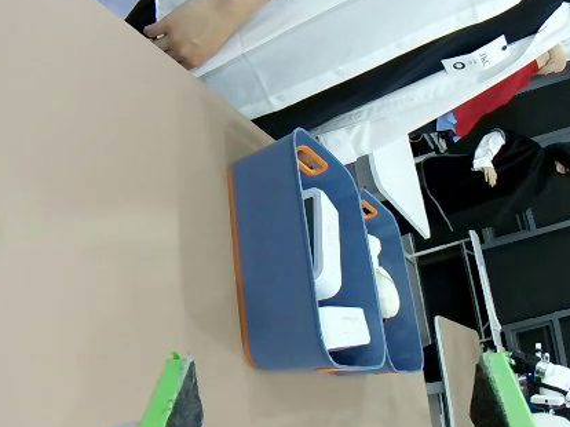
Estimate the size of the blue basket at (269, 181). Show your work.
Actual size ≈ 25.4 cm
Opposite edges: (288, 136), (317, 370)
Apparent size = √((317 − 288)² + (370 − 136)²) = 236 px
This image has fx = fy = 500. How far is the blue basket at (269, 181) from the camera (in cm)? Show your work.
Distance = focal length × actual size ÷ apparent size = 500 × 25.4 ÷ 236 = 53.8 cm
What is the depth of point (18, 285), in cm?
29.1
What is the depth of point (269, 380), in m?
0.542
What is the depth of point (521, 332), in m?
4.662
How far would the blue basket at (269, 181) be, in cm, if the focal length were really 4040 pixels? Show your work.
Distance = focal length × actual size ÷ apparent size = 4040 × 25.4 ÷ 236 = 434.8 cm
